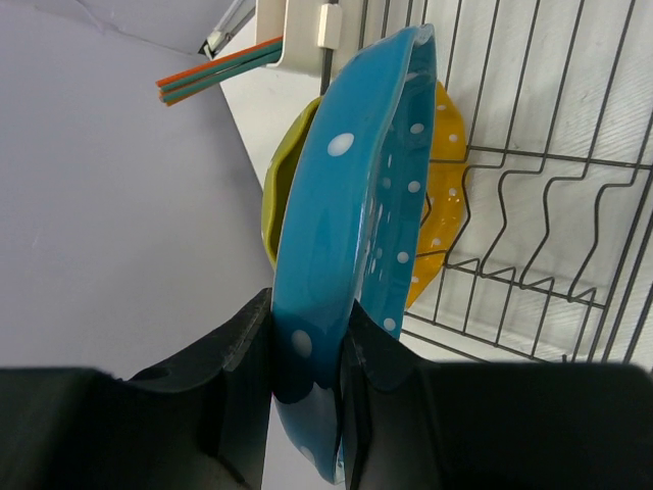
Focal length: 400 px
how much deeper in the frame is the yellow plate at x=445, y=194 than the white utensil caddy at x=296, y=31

approximately 0.066m

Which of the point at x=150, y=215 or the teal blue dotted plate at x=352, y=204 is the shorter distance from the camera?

the teal blue dotted plate at x=352, y=204

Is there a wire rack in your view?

Yes, a dark wire rack is in view.

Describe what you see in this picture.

A black gripper holds a blue dish with white dots in front of a wire dish rack that has yellow dishes behind it and a white holder with orange and green sticks.

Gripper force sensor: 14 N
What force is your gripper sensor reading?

14 N

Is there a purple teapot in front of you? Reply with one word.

No

